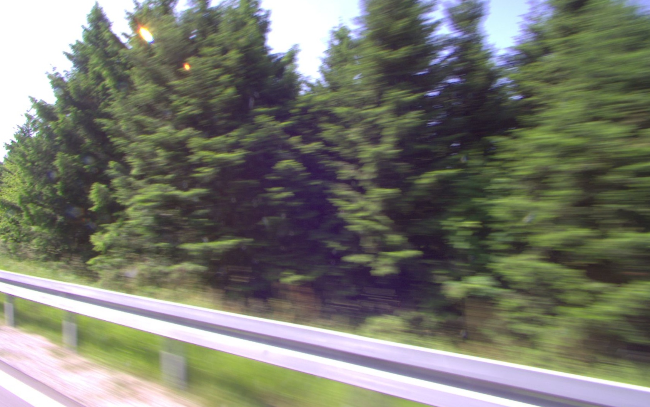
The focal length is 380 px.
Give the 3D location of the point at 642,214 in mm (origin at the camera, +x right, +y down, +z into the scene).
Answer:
(5315, 175, 6365)

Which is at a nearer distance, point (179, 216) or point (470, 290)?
point (470, 290)

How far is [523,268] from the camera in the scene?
6.98m

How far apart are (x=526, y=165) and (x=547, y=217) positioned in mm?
1097

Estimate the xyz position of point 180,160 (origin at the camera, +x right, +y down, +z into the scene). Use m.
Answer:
(-4.12, -1.18, 10.76)

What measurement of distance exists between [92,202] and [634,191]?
62.5 feet

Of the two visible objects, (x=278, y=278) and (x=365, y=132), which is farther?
(x=365, y=132)

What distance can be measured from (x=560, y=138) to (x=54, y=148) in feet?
67.0

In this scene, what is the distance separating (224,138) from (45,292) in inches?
331

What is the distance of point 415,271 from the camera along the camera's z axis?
9.35 metres

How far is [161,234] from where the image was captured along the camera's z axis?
10.8m

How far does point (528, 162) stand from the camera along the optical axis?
28.3ft

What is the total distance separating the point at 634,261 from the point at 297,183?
7439mm

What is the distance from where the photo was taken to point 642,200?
20.6ft

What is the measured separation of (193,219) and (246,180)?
1954 mm

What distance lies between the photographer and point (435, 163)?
1187 cm

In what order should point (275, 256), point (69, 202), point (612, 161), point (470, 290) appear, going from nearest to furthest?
1. point (612, 161)
2. point (470, 290)
3. point (275, 256)
4. point (69, 202)

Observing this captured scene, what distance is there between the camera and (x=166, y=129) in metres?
10.8

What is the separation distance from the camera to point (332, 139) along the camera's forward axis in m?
10.5

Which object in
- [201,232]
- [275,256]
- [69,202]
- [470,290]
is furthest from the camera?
[69,202]

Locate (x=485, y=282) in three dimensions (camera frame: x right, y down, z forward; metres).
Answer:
(3.64, 1.73, 8.54)

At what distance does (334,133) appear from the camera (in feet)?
33.9

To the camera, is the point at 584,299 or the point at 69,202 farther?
the point at 69,202
